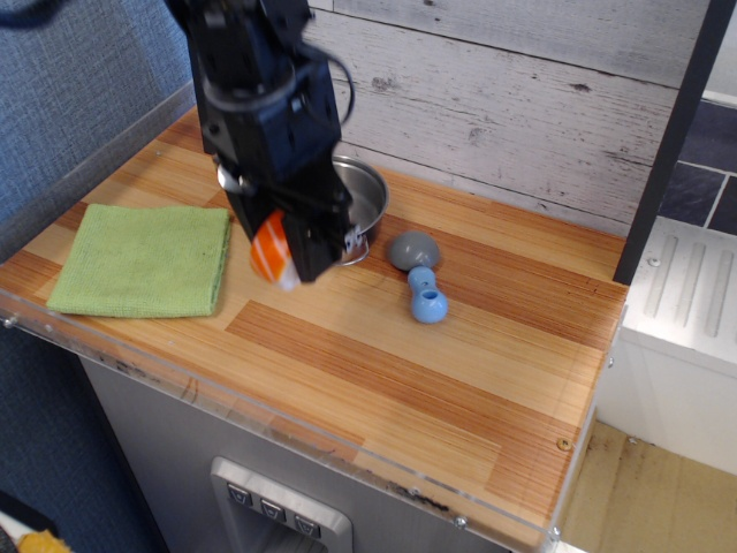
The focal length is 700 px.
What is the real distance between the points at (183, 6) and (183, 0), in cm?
0.2
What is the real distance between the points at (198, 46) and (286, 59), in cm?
3.9
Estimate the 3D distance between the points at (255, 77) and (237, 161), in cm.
5.8
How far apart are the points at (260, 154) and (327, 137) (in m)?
0.04
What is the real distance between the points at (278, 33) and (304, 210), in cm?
8.3
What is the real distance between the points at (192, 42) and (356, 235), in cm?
11.0
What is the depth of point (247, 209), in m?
0.36
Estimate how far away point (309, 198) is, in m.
0.32
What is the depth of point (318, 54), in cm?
31.4
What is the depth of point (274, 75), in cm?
29.4
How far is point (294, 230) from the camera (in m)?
0.33
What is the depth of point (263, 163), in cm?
31.7
